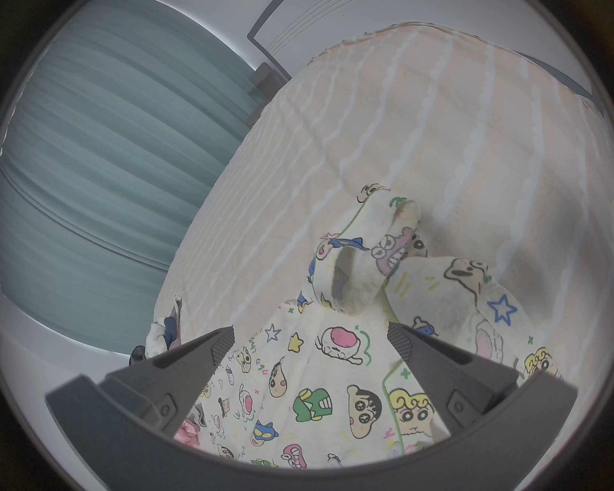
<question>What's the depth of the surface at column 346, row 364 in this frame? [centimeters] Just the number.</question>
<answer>13.7</answer>
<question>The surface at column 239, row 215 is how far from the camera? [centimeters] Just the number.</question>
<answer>43.8</answer>
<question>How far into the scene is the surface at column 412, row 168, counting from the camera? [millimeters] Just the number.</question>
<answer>169</answer>
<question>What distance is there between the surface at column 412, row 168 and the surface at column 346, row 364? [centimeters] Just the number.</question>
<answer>22.9</answer>
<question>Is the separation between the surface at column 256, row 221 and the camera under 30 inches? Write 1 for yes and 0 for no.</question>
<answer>1</answer>
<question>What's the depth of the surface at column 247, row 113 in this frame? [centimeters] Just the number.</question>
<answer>106.0</answer>
